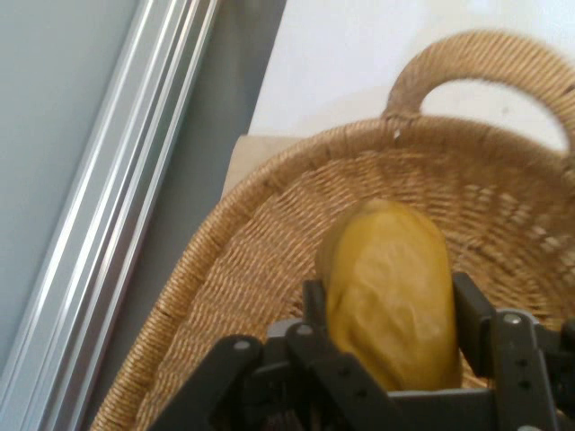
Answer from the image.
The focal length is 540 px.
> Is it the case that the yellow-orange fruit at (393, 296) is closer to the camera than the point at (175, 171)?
yes
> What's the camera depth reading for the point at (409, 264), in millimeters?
168
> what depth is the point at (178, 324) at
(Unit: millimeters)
330
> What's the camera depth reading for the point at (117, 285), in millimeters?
551
